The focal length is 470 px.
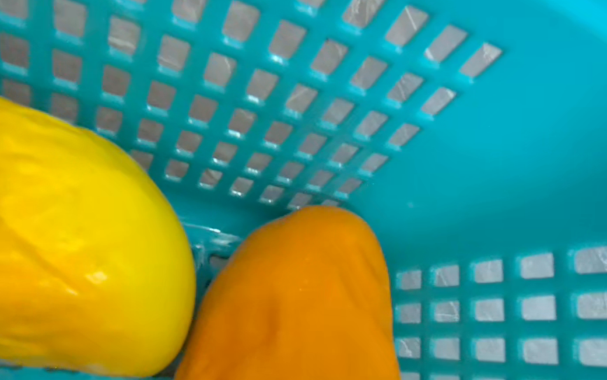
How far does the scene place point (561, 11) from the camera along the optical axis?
4.08 inches

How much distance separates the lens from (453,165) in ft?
0.452

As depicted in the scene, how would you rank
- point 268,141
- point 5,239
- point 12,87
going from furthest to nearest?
point 268,141
point 12,87
point 5,239

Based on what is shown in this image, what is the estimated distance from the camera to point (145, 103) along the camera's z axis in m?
0.120

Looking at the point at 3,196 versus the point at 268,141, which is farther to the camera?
the point at 268,141

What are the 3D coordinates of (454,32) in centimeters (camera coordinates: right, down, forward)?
(3.2, -3.0, 10.9)

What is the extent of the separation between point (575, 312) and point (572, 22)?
62 millimetres

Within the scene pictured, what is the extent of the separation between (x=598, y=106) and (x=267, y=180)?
0.088 m

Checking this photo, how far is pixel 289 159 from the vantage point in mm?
141

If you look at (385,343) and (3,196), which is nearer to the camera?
(3,196)

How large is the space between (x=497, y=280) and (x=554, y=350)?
23 millimetres

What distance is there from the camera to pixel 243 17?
0.335 ft

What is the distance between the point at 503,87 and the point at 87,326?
10.8 cm

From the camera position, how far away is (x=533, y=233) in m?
0.128

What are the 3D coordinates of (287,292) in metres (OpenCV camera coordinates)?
(-0.004, 0.025, 0.118)

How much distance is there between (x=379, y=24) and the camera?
104 millimetres

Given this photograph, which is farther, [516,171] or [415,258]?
[415,258]

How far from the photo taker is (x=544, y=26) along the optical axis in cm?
10.6

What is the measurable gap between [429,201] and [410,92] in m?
0.039

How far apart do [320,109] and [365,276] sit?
0.046 meters

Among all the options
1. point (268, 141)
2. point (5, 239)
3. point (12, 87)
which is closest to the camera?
point (5, 239)

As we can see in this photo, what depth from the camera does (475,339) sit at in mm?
133

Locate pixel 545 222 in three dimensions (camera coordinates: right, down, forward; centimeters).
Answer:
(6.3, 0.9, 12.6)
